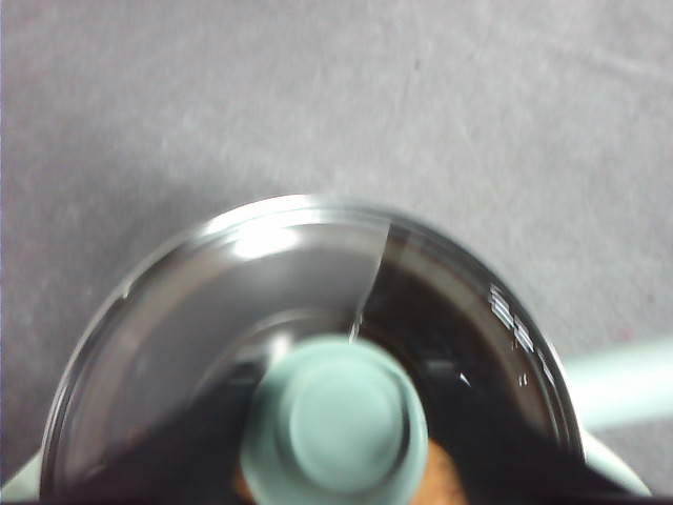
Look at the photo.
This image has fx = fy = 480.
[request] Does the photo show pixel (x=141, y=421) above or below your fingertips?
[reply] In the photo, pixel (x=141, y=421) is below the fingertips.
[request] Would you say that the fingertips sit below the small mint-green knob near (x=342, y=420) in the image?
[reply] No.
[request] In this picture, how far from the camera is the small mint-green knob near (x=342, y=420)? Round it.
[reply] It's roughly 4 inches from the lens.
